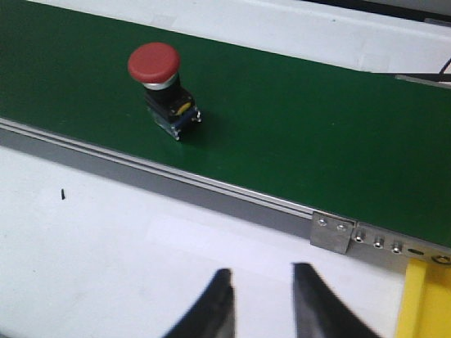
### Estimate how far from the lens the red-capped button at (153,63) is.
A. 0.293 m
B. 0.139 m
A.

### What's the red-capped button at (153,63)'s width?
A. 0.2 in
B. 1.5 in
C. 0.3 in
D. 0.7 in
B.

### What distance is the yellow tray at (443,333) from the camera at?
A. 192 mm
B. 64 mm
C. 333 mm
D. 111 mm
C.

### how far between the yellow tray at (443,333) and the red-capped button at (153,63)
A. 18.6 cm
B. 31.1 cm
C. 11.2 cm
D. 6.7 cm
B.

